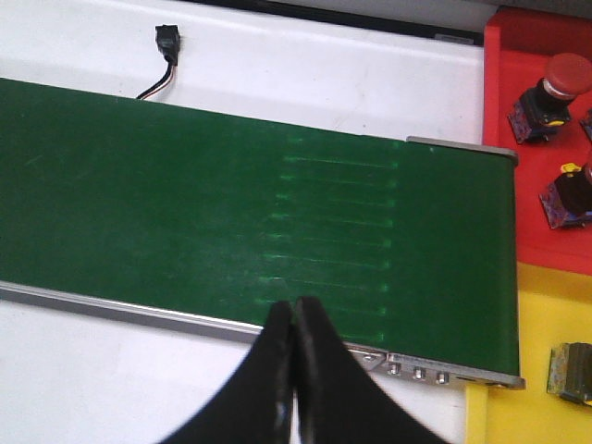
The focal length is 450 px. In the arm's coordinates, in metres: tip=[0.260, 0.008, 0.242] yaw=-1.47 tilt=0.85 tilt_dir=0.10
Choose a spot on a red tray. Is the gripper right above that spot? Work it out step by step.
Red tray: pixel (504, 129)
Spot straight below the gripper: (305, 403)
Gap right in the picture ≈ 0.183 m
Gap up in the picture ≈ 0.229 m
Picture right, in the arm's axes = (cos(yaw), sin(yaw)) = (cos(-1.47), sin(-1.47)) = (0.101, -0.995)
Picture up, in the arm's axes = (-sin(yaw), cos(yaw)) = (0.995, 0.101)
Move = gap right × picture right + gap up × picture up = 0.183 × (0.101, -0.995) + 0.229 × (0.995, 0.101) = (0.246, -0.159) m
Target = tip + move = (0.260, 0.008) + (0.246, -0.159) = (0.506, -0.151) m
Length of the move = √(0.246² + (-0.159)²) = 0.293 m
Lined up (within 0.02 m)? 0.293 ≥ 0.02, so no
